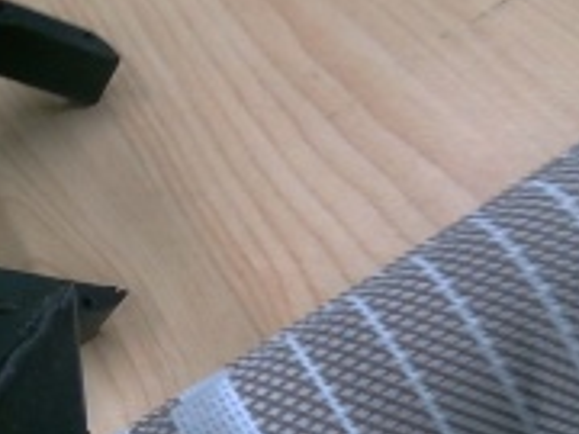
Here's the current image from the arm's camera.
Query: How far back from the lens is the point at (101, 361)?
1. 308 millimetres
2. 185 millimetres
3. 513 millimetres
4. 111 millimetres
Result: 2.
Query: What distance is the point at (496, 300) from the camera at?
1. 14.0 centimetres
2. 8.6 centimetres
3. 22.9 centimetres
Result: 1.
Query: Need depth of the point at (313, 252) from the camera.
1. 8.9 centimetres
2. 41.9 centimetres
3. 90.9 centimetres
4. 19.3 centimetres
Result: 4.
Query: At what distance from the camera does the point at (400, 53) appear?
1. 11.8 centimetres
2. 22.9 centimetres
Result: 2.
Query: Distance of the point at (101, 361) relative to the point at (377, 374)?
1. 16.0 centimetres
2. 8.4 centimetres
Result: 2.
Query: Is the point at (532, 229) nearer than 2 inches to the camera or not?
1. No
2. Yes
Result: 1.
